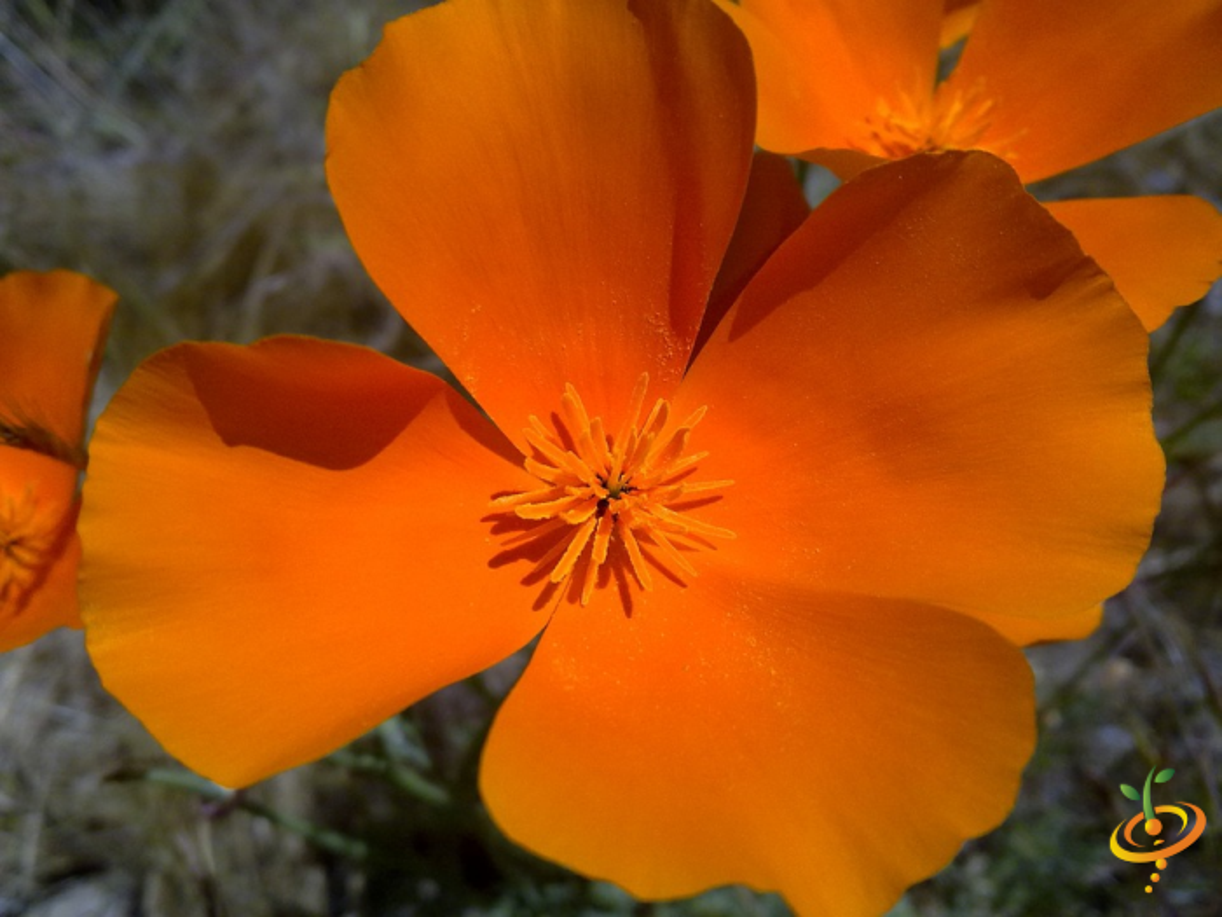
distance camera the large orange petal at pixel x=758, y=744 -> 8.9 centimeters.
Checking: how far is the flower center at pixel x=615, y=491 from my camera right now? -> 9.6 centimeters.
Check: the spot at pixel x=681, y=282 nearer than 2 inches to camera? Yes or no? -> No.
